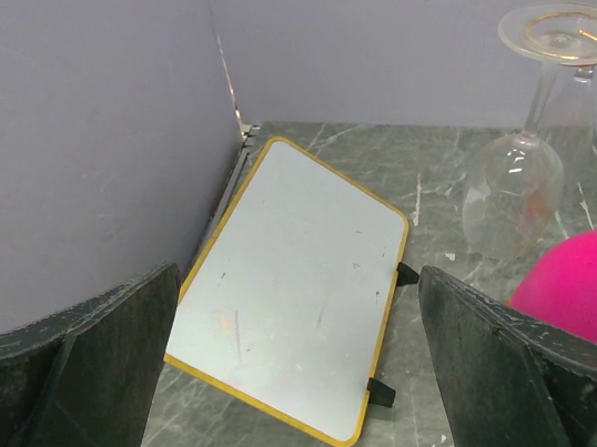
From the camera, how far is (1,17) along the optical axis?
0.312 metres

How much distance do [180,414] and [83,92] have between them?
0.339 m

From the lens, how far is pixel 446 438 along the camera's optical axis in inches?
16.49

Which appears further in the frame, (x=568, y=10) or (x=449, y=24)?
(x=449, y=24)

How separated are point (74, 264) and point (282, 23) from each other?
1.486 feet

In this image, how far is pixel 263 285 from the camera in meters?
0.436

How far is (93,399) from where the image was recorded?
9.3cm

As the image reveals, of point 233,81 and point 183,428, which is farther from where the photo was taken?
point 233,81

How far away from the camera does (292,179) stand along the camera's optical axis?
51.4 centimetres

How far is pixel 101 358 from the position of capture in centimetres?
9.6

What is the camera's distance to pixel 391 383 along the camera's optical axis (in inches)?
18.11

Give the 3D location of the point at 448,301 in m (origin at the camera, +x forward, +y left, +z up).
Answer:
(0.121, -0.042, -0.022)

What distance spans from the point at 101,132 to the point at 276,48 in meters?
0.350

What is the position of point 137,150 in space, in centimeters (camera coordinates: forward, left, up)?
(48.5, 18.0, 8.2)

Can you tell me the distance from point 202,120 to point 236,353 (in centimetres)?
37.5

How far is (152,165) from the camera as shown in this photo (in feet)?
1.695

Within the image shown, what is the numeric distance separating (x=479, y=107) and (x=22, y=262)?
651 millimetres

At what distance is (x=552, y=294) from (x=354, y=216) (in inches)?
11.24

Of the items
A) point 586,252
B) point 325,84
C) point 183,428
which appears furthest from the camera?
point 325,84

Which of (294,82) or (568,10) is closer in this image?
(568,10)

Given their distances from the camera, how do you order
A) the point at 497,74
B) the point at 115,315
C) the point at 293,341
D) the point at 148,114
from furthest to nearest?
the point at 497,74
the point at 148,114
the point at 293,341
the point at 115,315

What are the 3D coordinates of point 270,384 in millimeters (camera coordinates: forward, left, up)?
(393, 25, -145)

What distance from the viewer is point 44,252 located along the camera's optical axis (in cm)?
36.6
